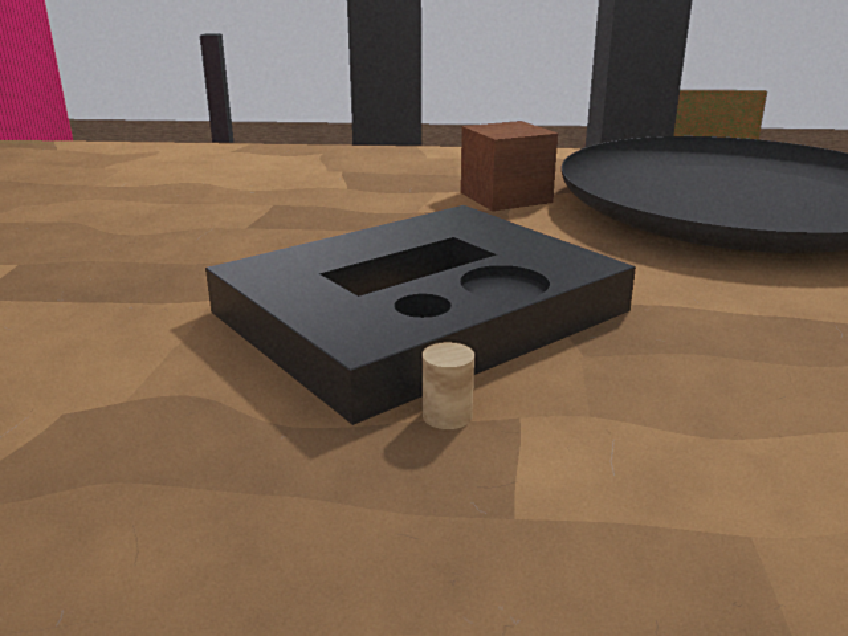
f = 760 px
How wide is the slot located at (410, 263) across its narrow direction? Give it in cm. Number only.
4
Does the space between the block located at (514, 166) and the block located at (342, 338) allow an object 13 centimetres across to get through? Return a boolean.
false
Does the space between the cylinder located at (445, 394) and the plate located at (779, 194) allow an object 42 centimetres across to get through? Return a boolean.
false
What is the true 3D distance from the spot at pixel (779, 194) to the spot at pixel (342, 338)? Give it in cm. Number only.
45
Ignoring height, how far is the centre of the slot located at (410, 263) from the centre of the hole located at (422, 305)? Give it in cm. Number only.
6
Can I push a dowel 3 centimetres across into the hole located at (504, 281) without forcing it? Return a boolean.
true
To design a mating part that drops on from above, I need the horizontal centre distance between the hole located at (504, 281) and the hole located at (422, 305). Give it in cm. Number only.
5
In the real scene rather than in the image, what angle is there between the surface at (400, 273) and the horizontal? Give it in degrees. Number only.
90
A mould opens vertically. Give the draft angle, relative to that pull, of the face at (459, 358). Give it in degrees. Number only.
89
